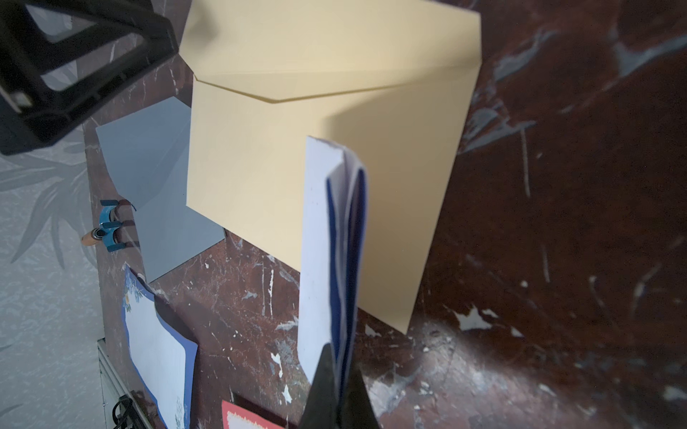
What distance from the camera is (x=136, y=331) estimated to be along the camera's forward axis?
36.9cm

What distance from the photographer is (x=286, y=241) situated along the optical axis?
0.156 meters

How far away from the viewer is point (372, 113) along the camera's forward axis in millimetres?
111

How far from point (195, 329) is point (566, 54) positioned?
0.326 metres

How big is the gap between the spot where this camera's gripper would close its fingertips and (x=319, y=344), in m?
0.025

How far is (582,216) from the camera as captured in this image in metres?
0.077

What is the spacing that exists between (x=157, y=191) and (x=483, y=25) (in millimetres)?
324

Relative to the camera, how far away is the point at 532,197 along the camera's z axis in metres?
0.084

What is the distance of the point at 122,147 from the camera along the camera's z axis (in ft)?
0.839

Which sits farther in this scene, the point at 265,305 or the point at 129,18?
the point at 265,305

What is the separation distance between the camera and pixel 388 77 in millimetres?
106

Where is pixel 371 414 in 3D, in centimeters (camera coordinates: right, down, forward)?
(0.9, 4.7, 6.1)

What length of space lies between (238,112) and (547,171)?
0.172 m

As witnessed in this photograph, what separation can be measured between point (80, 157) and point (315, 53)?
0.703m

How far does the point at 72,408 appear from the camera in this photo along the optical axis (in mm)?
565

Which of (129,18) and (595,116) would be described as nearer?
(595,116)

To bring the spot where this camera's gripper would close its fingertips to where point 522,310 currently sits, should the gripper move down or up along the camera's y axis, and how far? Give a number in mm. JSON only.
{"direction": "up", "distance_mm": 18}

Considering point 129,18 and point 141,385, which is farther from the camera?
point 141,385

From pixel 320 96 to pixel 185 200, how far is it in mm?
186

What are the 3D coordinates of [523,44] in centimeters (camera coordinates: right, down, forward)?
(6.4, -5.5, 8.2)

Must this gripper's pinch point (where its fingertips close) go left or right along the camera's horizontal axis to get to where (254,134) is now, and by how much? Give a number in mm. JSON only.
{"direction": "left", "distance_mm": 54}

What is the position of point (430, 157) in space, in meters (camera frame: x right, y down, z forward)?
(0.040, -0.023, 0.102)

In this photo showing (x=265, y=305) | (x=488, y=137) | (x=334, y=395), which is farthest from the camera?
(x=265, y=305)

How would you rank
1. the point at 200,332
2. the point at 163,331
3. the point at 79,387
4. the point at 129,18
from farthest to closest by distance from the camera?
the point at 79,387 > the point at 163,331 > the point at 200,332 > the point at 129,18

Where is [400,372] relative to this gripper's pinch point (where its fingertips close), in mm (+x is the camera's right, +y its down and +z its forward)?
(31, 22, 24)

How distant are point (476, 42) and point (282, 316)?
0.174 metres

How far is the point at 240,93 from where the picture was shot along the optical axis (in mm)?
163
